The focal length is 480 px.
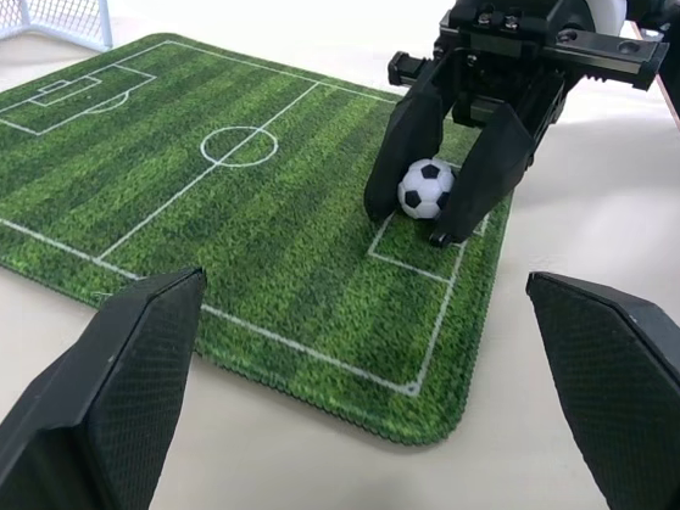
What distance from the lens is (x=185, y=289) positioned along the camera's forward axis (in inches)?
3.62

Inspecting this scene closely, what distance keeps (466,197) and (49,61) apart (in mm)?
271

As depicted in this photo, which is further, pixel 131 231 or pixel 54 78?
pixel 54 78

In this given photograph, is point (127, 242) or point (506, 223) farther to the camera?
point (506, 223)

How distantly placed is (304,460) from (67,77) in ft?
0.827

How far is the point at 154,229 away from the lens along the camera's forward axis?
0.568 feet

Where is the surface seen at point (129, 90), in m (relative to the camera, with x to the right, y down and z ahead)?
(-0.114, -0.089, 0.257)

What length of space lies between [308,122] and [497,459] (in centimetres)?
18.5

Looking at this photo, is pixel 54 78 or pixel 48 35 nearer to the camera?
pixel 54 78

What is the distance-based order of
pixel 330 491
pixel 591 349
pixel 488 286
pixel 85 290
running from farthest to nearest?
pixel 488 286 → pixel 85 290 → pixel 330 491 → pixel 591 349

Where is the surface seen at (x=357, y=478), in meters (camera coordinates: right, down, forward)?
(0.004, 0.055, 0.118)

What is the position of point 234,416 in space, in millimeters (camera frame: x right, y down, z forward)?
(-28, 43, 126)

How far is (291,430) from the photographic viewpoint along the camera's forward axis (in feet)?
0.411

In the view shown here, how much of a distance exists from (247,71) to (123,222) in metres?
0.159

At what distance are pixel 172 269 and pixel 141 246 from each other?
0.054ft

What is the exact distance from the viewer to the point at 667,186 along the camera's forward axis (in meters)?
0.244

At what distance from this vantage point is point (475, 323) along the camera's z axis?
156 millimetres

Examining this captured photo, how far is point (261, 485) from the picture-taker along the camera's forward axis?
0.374 feet

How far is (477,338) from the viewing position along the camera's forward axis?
0.151m

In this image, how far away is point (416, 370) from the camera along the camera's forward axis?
0.454ft

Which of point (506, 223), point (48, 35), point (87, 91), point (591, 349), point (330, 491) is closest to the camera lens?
point (591, 349)

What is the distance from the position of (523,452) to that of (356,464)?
4.5 cm

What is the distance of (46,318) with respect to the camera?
5.63 inches
